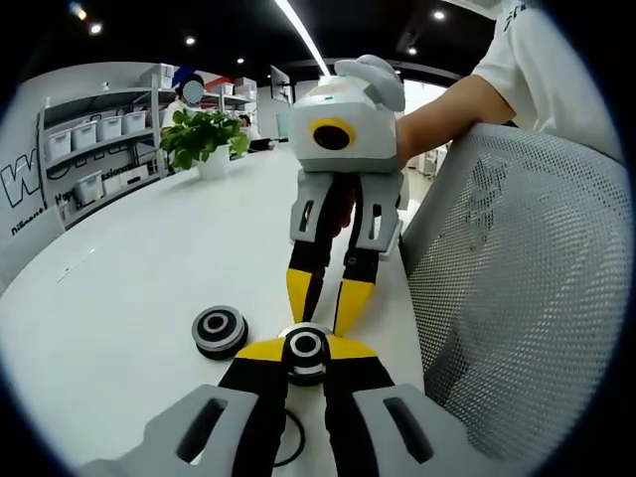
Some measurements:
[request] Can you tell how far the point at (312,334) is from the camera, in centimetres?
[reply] Around 12.7 centimetres.
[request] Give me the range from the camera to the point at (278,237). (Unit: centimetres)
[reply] Somewhere near 29.0 centimetres.
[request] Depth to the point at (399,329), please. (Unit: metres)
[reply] The camera is 0.148 metres from the point at (399,329).
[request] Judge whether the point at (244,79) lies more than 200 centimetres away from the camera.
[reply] Yes
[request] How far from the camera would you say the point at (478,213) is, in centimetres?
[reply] That's 15.8 centimetres.
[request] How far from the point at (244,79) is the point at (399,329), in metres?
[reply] Straight line: 5.214 metres.
